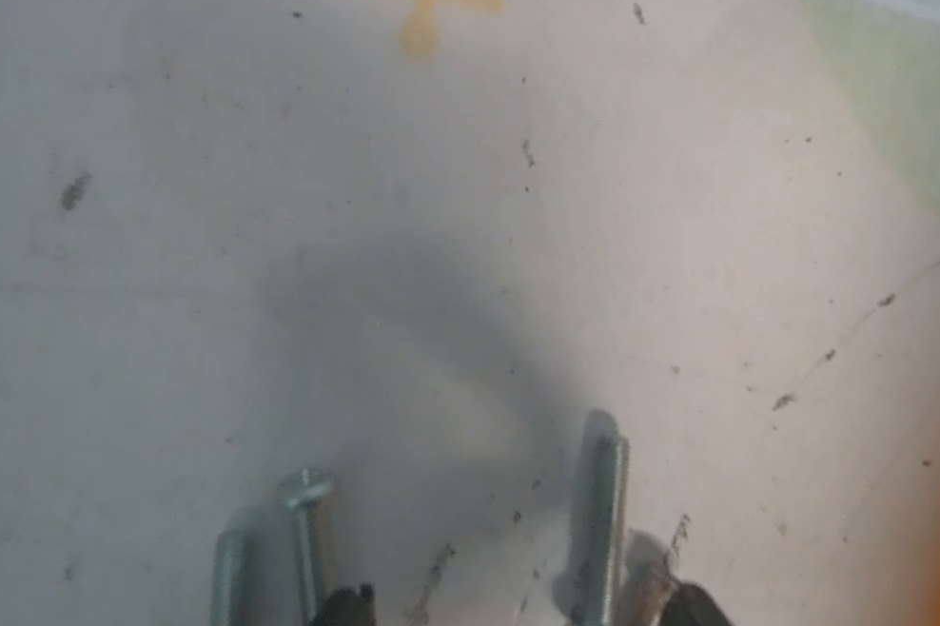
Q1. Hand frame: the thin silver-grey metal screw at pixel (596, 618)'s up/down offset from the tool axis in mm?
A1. A correction of 20 millimetres down.

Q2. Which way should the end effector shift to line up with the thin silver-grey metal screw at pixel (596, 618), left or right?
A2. For the thin silver-grey metal screw at pixel (596, 618), it's right.

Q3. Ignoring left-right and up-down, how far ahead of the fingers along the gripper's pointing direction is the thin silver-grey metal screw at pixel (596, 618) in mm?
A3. 10 millimetres in the pointing direction.

